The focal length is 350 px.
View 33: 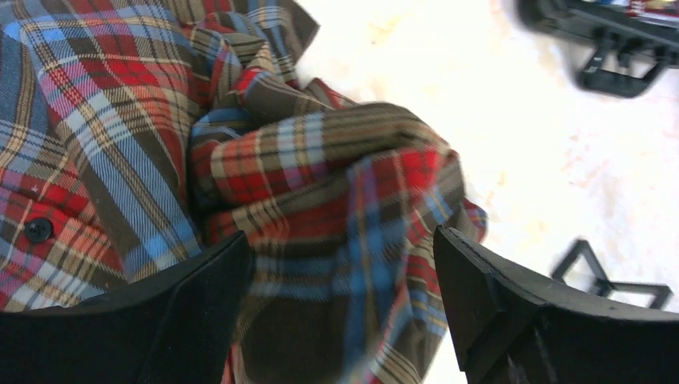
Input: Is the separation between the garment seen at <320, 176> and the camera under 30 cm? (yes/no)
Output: yes
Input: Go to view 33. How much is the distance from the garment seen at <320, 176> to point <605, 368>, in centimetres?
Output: 11.5 cm
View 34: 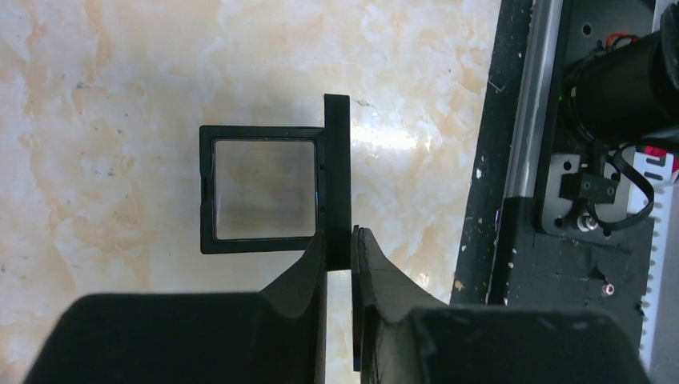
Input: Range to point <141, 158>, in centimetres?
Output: 19.9 cm
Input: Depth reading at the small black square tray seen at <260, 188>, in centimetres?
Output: 21.1 cm
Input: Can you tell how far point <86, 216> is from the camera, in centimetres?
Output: 19.3 cm
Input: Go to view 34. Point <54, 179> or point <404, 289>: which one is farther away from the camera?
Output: point <54, 179>
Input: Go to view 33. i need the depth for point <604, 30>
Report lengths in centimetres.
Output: 39.1 cm
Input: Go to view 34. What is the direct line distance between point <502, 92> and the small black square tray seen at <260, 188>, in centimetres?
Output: 19.3 cm
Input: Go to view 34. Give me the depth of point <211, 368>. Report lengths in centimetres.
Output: 3.0 cm
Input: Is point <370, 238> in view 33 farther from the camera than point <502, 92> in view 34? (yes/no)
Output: no
